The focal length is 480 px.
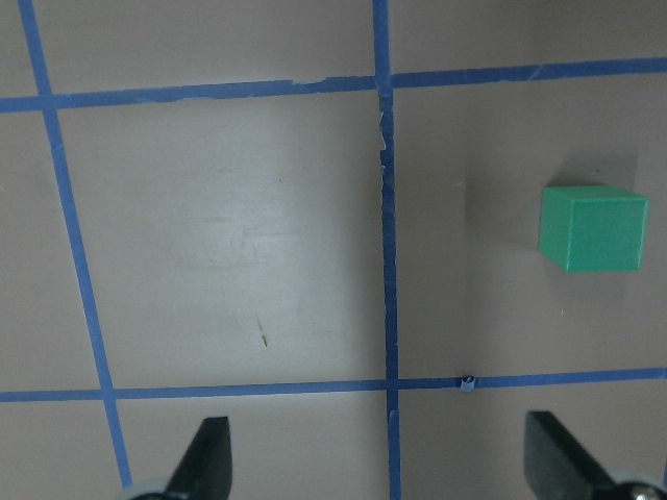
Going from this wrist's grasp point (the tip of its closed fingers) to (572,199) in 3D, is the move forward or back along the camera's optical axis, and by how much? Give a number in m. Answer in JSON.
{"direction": "forward", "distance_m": 0.148}

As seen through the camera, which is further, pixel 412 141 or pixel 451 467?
pixel 451 467

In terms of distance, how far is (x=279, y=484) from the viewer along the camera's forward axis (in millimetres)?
436

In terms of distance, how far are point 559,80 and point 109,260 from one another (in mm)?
355

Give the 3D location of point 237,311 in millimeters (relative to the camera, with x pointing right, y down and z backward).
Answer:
(-80, 48, -388)

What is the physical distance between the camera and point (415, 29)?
324 mm

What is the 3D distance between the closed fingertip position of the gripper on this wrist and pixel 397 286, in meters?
0.22

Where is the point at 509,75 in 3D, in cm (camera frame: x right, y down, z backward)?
(11.8, -12.1, -33.1)

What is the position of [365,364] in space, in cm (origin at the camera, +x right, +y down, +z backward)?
(2.4, 9.3, -39.9)

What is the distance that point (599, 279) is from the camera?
372 millimetres

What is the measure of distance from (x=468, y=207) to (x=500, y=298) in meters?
0.08

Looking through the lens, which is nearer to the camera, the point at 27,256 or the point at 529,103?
the point at 529,103

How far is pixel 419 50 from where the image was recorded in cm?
32.8

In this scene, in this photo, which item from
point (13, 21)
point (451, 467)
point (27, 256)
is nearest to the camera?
point (13, 21)

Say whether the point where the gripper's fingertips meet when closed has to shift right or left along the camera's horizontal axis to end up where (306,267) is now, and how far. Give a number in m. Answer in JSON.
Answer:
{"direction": "left", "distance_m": 0.035}

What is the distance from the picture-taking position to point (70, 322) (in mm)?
393

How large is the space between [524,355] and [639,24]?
0.826ft

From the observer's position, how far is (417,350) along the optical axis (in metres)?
0.39

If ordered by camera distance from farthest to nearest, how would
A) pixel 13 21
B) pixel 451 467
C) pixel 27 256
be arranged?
pixel 451 467 → pixel 27 256 → pixel 13 21

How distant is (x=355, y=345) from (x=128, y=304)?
18.6cm

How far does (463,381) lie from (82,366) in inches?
12.50

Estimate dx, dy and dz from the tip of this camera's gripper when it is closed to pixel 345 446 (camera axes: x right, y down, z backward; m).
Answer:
(-0.004, 0.113, -0.262)

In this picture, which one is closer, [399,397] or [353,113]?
[353,113]

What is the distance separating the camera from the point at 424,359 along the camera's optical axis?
1.299 ft

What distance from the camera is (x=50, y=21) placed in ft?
1.07

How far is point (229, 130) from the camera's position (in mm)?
346

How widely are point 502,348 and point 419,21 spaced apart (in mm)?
255
